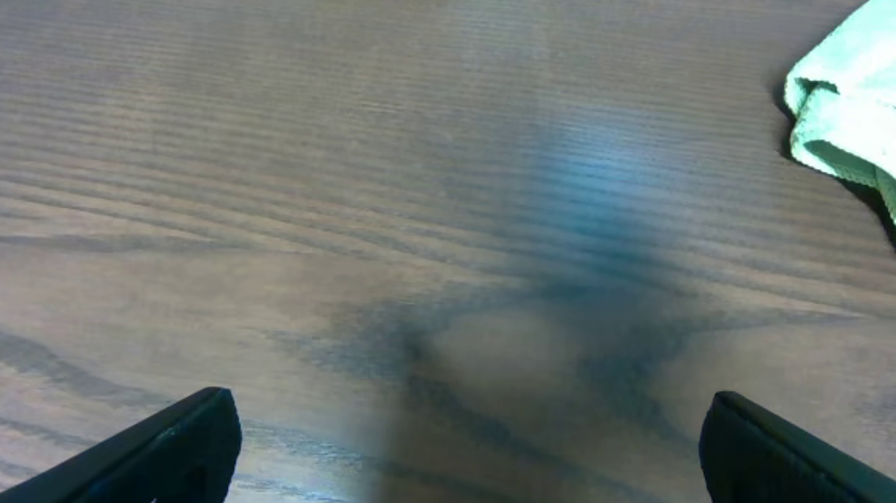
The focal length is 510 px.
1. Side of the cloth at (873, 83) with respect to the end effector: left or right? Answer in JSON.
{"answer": "right"}
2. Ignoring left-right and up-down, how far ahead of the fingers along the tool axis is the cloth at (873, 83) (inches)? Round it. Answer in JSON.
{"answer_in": 7}
